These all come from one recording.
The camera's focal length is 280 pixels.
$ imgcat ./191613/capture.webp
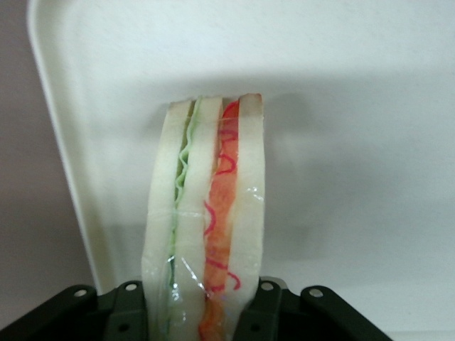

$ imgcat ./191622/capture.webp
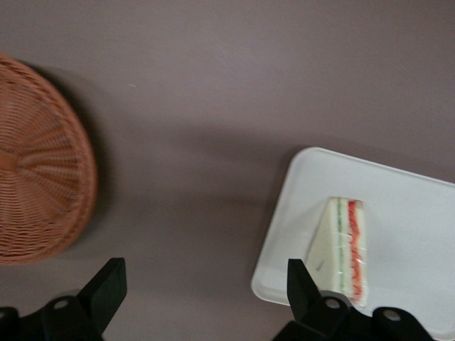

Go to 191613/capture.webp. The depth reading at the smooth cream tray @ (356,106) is 15.2 cm.
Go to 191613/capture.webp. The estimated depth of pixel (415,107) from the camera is 15.3 cm.
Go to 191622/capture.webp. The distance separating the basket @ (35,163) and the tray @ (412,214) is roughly 56.2 cm.
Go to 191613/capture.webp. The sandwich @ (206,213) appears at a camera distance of 10.7 cm.
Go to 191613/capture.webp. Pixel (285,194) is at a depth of 17.2 cm.
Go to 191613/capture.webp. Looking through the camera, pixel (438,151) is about 16.3 cm away.
